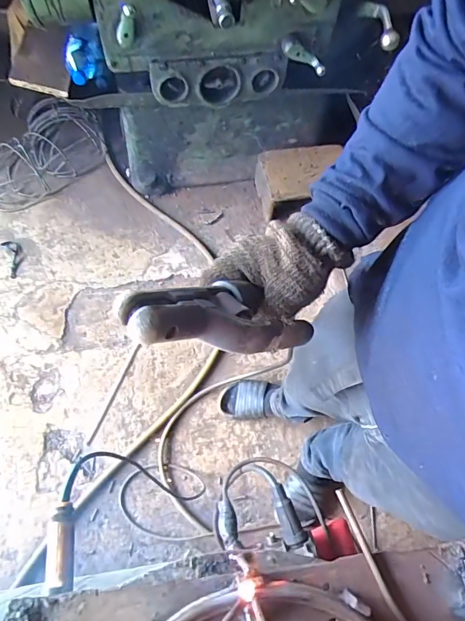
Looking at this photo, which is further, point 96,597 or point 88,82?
point 88,82

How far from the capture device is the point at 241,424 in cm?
113.9

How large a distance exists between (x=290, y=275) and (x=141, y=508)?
2.999ft

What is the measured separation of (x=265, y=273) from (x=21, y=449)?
101.8cm

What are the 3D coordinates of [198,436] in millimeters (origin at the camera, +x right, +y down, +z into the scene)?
(-93, 341, 1124)

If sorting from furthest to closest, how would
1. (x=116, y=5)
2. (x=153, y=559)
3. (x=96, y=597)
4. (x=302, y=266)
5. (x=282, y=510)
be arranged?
(x=153, y=559) → (x=116, y=5) → (x=282, y=510) → (x=302, y=266) → (x=96, y=597)

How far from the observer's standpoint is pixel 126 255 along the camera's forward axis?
1.324 meters

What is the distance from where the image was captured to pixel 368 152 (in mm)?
350

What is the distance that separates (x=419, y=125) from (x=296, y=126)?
1096 mm

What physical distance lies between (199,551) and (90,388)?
50.6cm

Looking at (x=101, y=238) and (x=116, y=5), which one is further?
(x=101, y=238)

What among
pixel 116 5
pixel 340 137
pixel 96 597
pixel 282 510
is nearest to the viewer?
pixel 96 597

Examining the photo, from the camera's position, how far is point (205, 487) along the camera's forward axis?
1.052 meters

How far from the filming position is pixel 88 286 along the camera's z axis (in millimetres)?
1277

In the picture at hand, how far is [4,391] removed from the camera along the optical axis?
114.0cm

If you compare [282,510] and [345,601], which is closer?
[345,601]

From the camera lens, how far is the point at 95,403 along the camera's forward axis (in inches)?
44.53

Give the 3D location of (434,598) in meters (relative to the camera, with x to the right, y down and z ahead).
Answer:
(0.140, 0.199, 0.288)

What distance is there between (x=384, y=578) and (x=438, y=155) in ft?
1.060

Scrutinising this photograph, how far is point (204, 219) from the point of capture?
1.382 meters

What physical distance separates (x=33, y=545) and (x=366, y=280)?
3.425ft

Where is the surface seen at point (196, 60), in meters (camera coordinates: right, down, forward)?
(-0.084, -0.585, 0.965)

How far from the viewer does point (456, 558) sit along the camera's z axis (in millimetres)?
296
